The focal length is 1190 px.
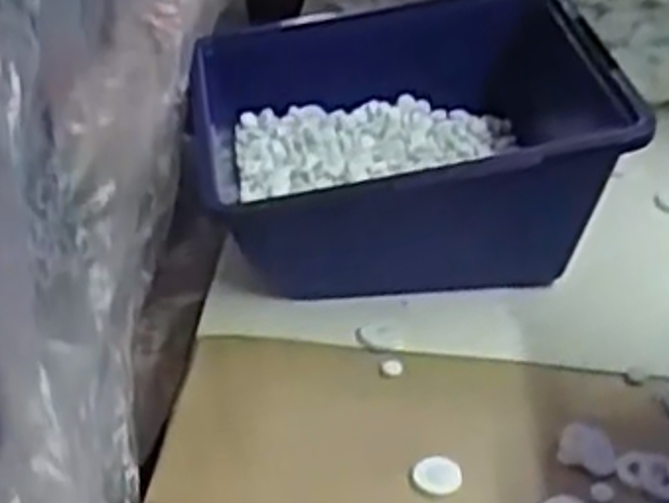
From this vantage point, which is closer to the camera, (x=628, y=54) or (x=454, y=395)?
(x=454, y=395)

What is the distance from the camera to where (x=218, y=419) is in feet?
1.325

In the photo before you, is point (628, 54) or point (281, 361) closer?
point (281, 361)

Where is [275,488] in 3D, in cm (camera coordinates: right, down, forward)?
(-1.9, 7.7, 38.4)

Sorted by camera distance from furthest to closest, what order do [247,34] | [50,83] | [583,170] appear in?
[247,34] → [583,170] → [50,83]

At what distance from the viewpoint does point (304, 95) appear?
53.4 cm

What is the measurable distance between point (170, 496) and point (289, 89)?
217mm

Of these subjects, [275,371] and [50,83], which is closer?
[50,83]

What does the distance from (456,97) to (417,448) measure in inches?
7.86

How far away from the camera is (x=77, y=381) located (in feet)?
1.286

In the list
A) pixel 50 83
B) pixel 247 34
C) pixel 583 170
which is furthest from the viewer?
pixel 247 34

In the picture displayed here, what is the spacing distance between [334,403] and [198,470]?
0.056 m

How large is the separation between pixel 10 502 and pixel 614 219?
0.952ft

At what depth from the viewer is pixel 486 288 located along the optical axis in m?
0.469

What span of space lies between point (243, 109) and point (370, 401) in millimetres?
168

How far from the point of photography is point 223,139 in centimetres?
51.8

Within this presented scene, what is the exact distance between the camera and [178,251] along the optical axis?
530mm

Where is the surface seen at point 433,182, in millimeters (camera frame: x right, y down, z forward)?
(35, -24, 416)

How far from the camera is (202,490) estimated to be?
0.380m

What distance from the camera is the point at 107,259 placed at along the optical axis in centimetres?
39.9

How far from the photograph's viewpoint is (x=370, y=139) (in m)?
0.522

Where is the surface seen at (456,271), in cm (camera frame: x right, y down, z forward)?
(4.8, 0.8, 46.0)

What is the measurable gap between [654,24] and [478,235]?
0.154 m
